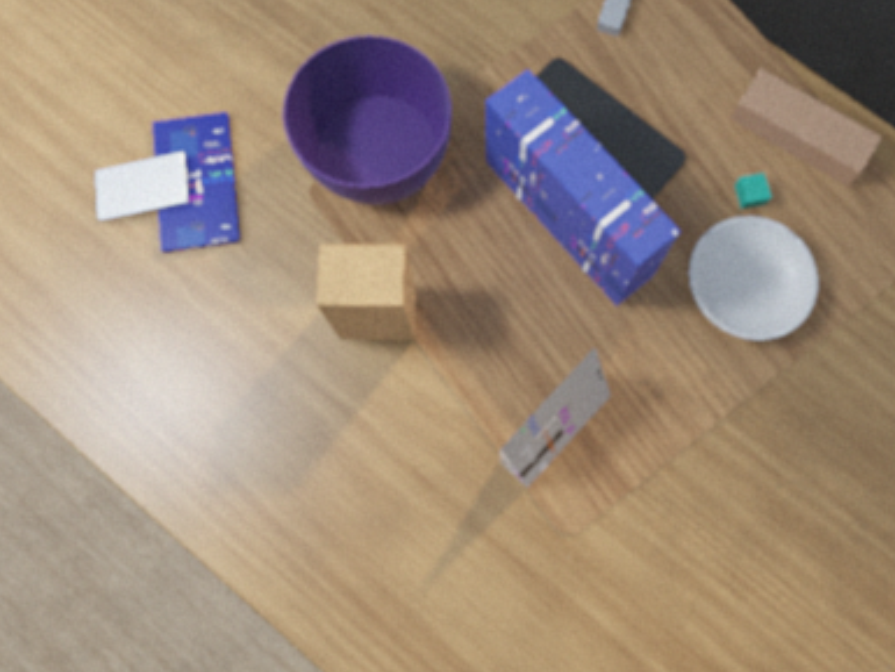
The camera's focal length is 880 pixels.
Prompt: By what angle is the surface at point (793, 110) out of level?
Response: Roughly 0°.

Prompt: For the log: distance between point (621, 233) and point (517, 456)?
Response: Roughly 17.6 centimetres.

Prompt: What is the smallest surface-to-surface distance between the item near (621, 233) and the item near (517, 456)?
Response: Roughly 6.0 centimetres.

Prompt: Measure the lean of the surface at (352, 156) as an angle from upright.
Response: Roughly 90°.

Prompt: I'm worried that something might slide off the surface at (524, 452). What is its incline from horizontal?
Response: Roughly 71°.

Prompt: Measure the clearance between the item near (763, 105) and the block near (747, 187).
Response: Roughly 3.7 centimetres.

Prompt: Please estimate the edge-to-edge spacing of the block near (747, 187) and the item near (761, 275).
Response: Roughly 1.5 centimetres.

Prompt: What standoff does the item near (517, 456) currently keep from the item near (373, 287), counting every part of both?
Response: Roughly 11.5 centimetres.

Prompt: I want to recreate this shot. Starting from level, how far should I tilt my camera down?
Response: Roughly 76°.

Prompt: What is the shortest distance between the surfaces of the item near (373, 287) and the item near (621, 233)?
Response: Roughly 11.5 centimetres.

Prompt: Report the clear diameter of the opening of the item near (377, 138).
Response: Roughly 12.6 centimetres.

